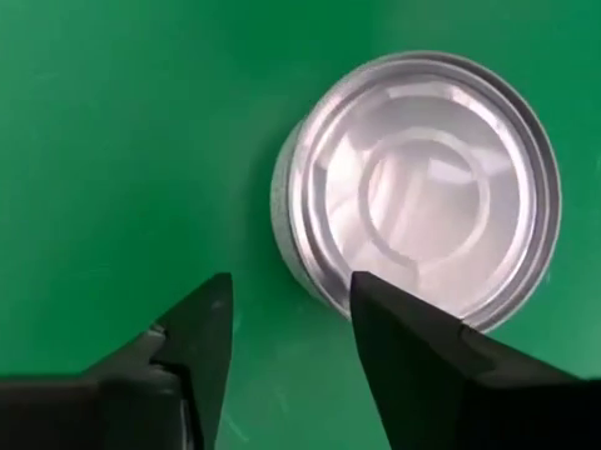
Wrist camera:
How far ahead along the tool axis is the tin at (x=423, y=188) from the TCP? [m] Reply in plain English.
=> Only counting the approach direction, the tin at (x=423, y=188) is forward of the fingertip plane by 0.025 meters.
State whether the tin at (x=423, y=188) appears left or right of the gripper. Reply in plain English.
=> Horizontally, the tin at (x=423, y=188) is offset from the gripper to the right.
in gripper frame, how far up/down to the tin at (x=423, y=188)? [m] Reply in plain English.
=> The gripper's vertical error to the tin at (x=423, y=188), expressed in its own frame, is 0.023 meters up.
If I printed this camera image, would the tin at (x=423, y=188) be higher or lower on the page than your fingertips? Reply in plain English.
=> The tin at (x=423, y=188) is higher in the camera image.
